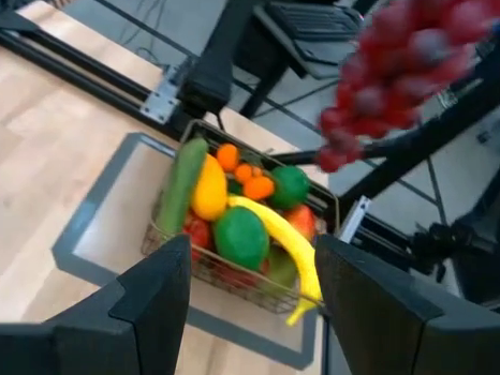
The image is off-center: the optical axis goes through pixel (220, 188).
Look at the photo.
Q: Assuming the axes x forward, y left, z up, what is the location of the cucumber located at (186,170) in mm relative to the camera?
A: (465, 46, 24)
